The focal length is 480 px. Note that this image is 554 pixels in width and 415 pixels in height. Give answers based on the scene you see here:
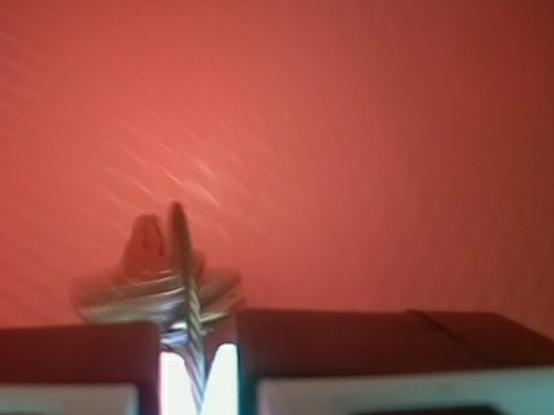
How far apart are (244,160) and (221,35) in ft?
0.166

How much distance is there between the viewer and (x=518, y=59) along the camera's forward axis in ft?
0.669

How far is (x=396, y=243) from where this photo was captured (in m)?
0.187

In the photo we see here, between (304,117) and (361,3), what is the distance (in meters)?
0.054

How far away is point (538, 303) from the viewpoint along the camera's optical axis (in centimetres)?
19.4

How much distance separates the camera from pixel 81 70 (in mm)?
176

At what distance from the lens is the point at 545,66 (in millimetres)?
206

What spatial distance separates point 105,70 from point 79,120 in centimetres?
2.2

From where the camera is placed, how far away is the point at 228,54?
0.185 metres

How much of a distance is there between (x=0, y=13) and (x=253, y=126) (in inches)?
4.45

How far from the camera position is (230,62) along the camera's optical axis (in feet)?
0.606

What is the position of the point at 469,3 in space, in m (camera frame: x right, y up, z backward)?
(0.079, 0.082, -0.203)

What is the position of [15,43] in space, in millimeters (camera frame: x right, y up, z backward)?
(-103, 66, -173)

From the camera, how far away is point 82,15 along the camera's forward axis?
0.178 metres

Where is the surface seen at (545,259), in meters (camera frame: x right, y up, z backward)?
(0.101, -0.019, -0.196)

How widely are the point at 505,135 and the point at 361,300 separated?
0.281 ft

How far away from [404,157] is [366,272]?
46 millimetres

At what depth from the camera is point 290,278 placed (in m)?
0.180
